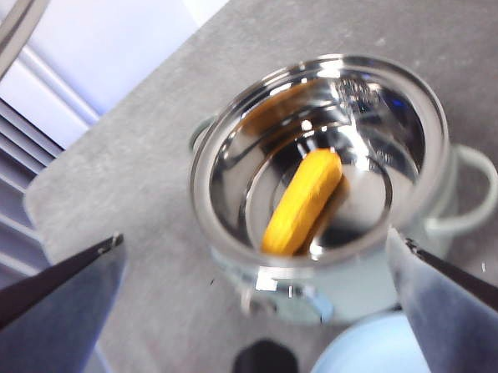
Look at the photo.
<question>need to line the fingers up with the light-blue plate at (362, 349), which way, left or right?</question>
<answer>Relative to my fingers, the light-blue plate at (362, 349) is on my right.</answer>
<question>Along the gripper's pointing direction, how far is the fingertip plane from the corn at (303, 202)?</question>
<answer>Only counting the approach direction, the corn at (303, 202) is forward of the fingertip plane by 21.7 cm.</answer>
<question>Estimate how far the corn at (303, 202) sits to the left or right of the gripper tips.</question>
<answer>Compared with the fingertips, the corn at (303, 202) sits off to the side by 4.4 cm right.</answer>
<question>Forward gap along the tool axis between gripper tips and the light-blue plate at (362, 349)?</question>
<answer>In the gripper's forward direction, the gap from the tips to the light-blue plate at (362, 349) measures 14.4 cm.</answer>
